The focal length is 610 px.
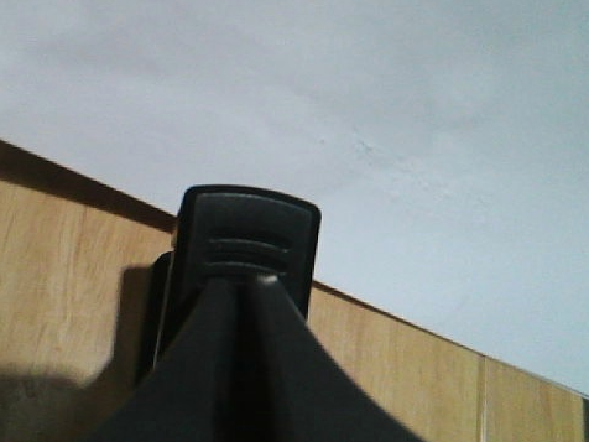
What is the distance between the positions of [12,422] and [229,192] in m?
0.108

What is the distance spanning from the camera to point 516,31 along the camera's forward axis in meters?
0.284

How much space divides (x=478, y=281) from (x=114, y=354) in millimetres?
134

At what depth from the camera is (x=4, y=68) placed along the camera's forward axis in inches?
8.04

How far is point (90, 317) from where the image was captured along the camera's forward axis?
0.199m

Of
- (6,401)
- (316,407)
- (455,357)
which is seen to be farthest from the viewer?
(455,357)

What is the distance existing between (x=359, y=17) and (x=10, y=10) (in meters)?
0.140

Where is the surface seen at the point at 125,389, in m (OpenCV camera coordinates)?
(-0.054, 0.054, 0.198)

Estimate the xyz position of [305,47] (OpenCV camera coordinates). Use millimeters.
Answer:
(4, -71, 246)

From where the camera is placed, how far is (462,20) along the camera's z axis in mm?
276

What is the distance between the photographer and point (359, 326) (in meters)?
0.225

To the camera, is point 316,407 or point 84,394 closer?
point 316,407

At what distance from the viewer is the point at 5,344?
18.8cm

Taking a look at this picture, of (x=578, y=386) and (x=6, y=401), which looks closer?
(x=6, y=401)

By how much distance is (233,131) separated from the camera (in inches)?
8.90

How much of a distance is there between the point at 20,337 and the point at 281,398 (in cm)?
14.0

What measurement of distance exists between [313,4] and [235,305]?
0.606 ft

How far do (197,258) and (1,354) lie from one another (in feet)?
0.313

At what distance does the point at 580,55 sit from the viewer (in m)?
0.290

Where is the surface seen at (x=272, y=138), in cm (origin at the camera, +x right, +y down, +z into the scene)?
(-0.8, -3.1, 23.0)

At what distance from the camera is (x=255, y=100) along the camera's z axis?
0.232 m

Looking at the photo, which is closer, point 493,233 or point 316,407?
point 316,407

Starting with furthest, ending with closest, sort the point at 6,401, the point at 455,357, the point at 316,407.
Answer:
the point at 455,357 → the point at 6,401 → the point at 316,407
